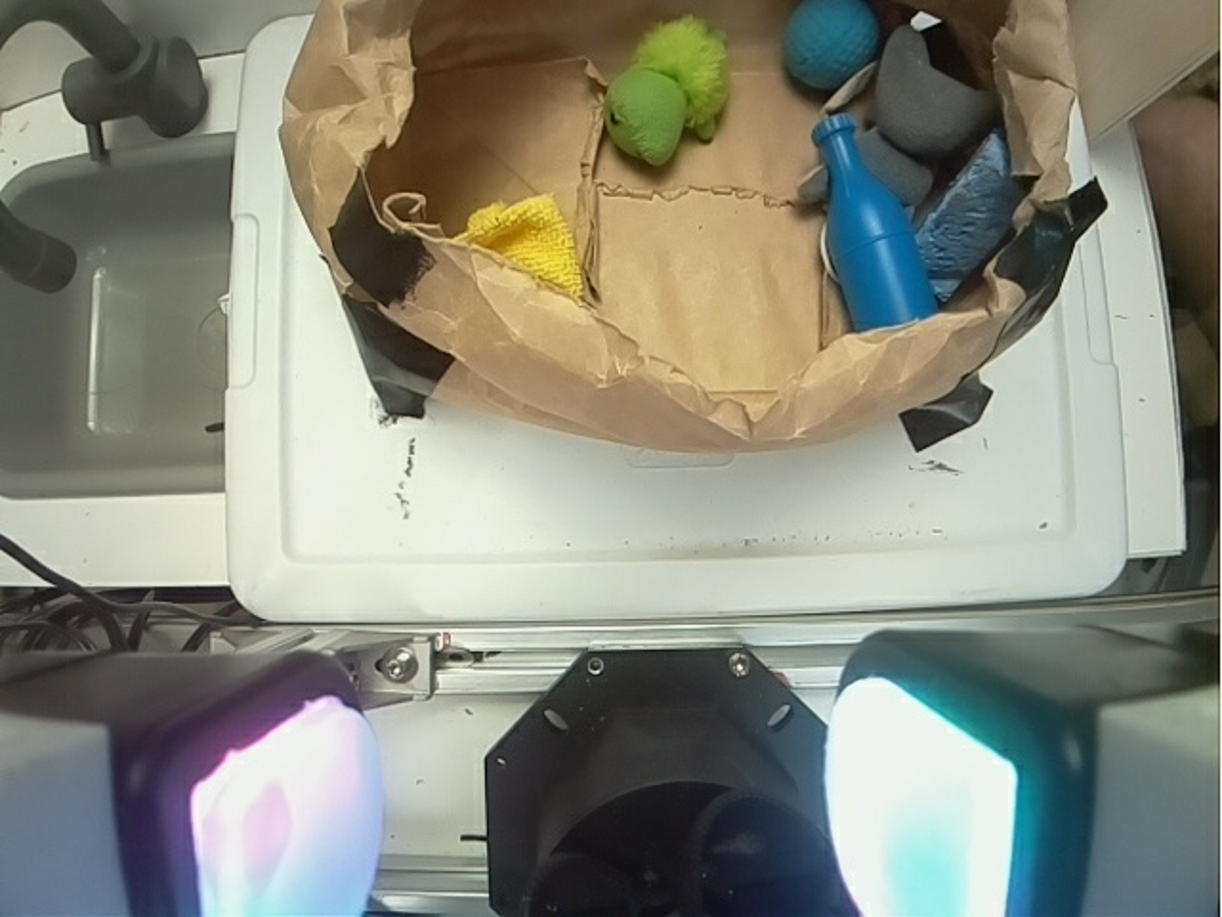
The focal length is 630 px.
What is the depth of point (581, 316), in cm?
15.3
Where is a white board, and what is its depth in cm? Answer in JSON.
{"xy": [671, 518], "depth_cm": 27.3}
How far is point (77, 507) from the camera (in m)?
0.296
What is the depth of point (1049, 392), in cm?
27.4
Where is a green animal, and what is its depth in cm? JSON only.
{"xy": [667, 96], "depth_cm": 25.4}
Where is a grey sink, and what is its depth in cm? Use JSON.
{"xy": [94, 342], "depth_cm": 33.0}
